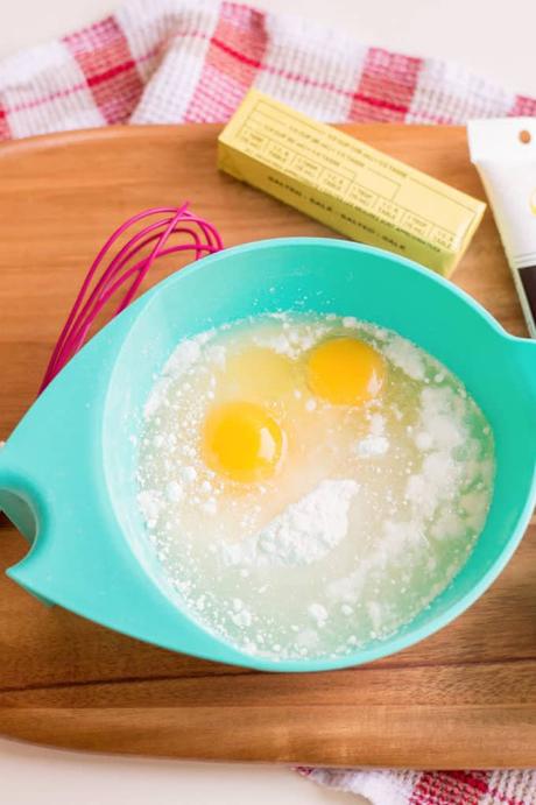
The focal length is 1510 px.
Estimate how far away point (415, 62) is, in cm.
78.1
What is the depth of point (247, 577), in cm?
63.7
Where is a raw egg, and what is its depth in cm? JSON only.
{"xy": [242, 442], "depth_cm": 65.2}
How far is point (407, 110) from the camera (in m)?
0.778
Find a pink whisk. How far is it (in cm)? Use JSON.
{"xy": [128, 272], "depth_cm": 67.9}
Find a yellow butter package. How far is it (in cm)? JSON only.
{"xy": [346, 183], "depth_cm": 67.7}
